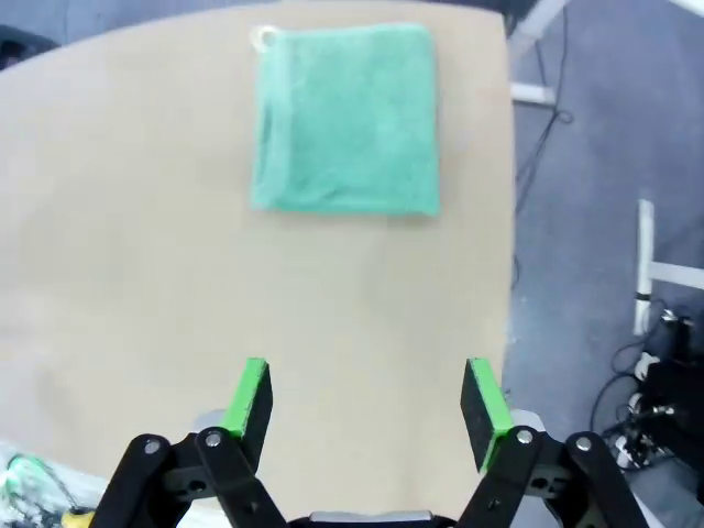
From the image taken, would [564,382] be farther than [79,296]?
Yes

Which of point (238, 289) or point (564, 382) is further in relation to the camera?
point (564, 382)

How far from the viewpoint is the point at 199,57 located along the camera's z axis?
0.365 metres

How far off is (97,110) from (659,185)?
1.716 m

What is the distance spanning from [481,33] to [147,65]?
368 millimetres

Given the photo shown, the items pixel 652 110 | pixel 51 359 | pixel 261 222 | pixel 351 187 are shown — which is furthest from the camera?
pixel 652 110

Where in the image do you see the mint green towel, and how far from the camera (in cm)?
(347, 122), 34.3 cm

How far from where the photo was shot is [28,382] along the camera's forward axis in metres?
0.415

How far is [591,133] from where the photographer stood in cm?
120.3

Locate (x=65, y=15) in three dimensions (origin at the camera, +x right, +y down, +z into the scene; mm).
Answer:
(-1348, -1201, 1210)

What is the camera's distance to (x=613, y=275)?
4.088 ft

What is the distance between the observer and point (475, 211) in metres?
0.371

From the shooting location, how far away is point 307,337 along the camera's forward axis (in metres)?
0.389

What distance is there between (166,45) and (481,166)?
1.210 feet

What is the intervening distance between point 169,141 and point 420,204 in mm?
267

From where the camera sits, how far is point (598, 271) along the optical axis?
1.248 meters

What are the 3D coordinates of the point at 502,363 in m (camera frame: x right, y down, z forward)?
(0.152, 0.093, 0.384)

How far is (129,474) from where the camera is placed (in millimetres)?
85
